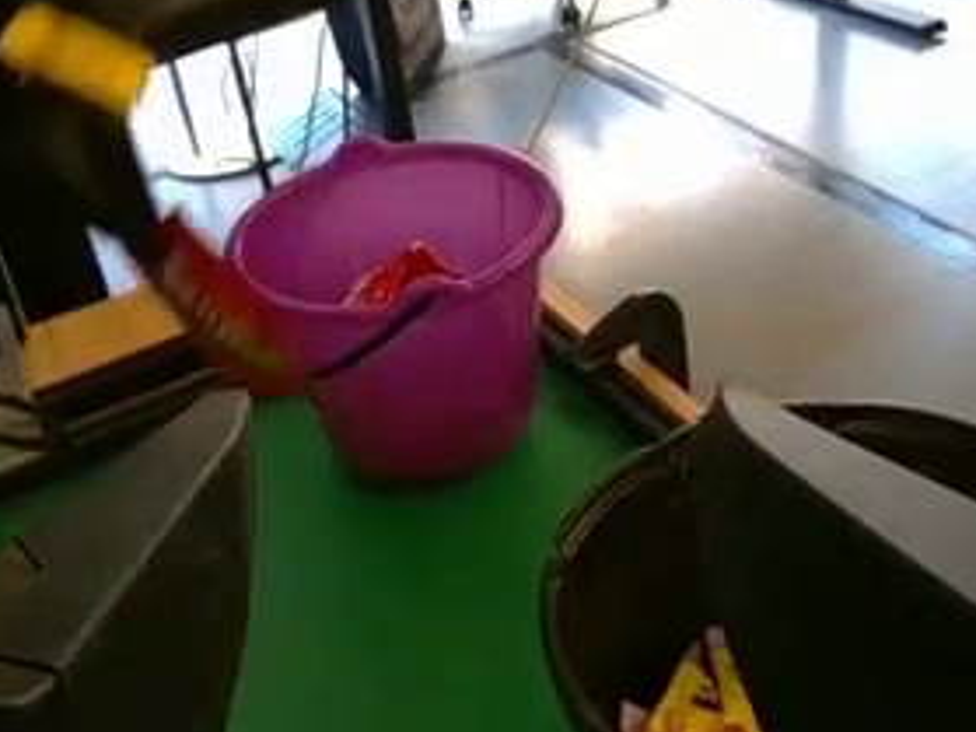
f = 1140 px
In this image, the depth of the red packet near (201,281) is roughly 0.455 m.
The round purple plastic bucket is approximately 0.134 m in width.
